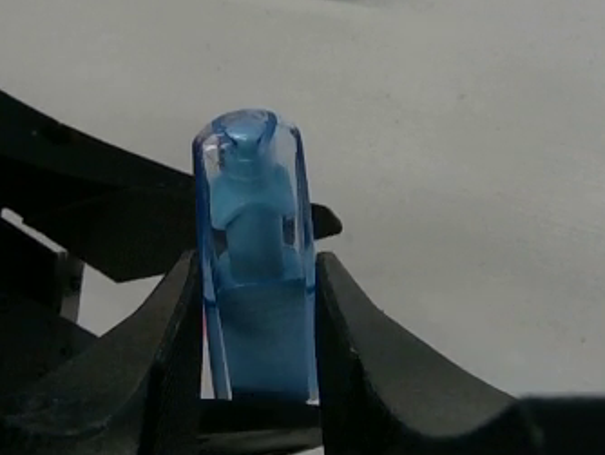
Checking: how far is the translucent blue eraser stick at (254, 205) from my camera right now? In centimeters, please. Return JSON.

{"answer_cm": 13.2}

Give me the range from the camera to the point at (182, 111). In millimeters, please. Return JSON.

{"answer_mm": 475}

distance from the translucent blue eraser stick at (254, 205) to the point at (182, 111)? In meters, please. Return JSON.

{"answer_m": 0.359}

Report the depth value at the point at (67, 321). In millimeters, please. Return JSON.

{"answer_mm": 191}

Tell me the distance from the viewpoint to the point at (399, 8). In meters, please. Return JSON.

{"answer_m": 0.425}

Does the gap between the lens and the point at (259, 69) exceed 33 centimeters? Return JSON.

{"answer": true}

